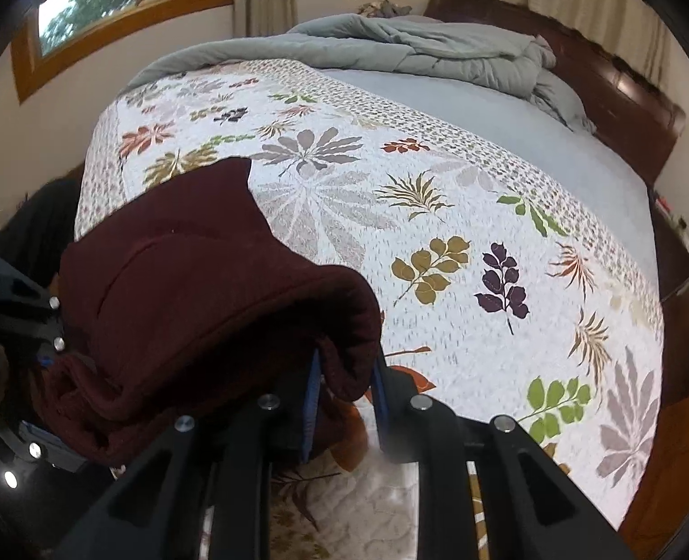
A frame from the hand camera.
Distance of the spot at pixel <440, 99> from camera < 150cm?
yes
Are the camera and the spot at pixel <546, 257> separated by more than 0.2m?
yes
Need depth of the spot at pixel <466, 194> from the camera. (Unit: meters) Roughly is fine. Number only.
0.34
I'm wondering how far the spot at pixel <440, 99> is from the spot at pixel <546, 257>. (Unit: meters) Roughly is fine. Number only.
0.62
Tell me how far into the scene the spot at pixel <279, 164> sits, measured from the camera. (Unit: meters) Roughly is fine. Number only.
0.37
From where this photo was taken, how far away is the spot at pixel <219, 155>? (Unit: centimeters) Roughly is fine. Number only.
38
